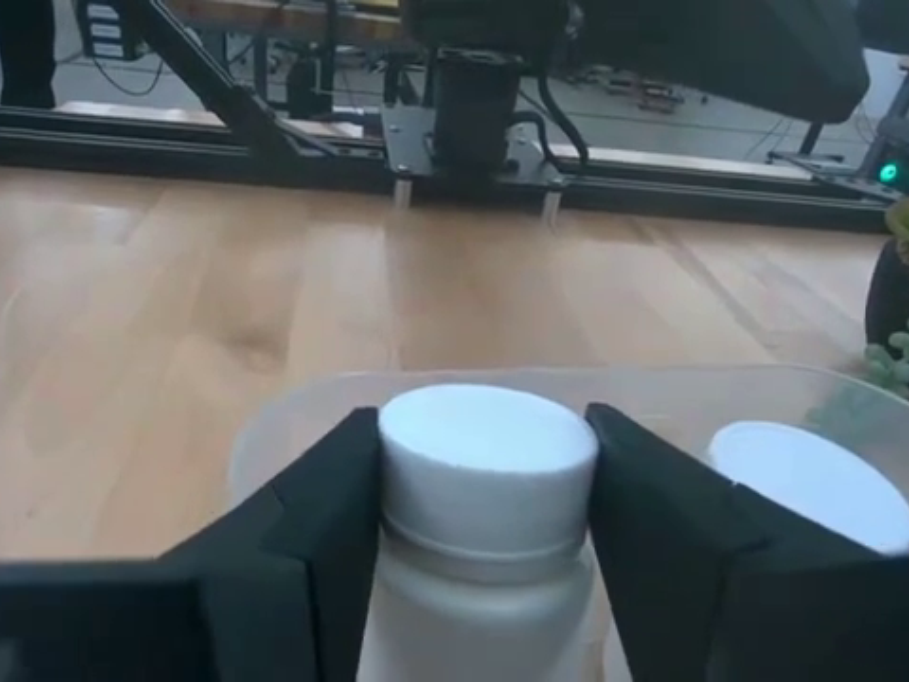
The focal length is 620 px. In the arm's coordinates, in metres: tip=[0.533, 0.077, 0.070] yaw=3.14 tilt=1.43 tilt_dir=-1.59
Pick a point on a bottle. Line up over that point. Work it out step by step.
Bottle: pixel (478, 614)
Where the gripper would land: (485, 445)
Gap right in the image ≈ -0.002 m
Gap up in the image ≈ -0.028 m
Image right, in the arm's axes = (cos(yaw), sin(yaw)) = (cos(3.14), sin(3.14)) = (-1.000, 0.002)
Image up, in the arm's axes = (-sin(yaw), cos(yaw)) = (-0.002, -1.000)
Move = gap right · image right + gap up · image up = -0.002 · (-1.000, 0.002) + (-0.028) · (-0.002, -1.000) = (0.002, 0.028) m
Target = tip + move = (0.533, 0.077) + (0.002, 0.028) = (0.535, 0.105) m
Distance to move = √(0.002² + 0.028²) = 0.028 m
Lined up before moving (within 0.02 m)? 0.028 ≥ 0.02, so no
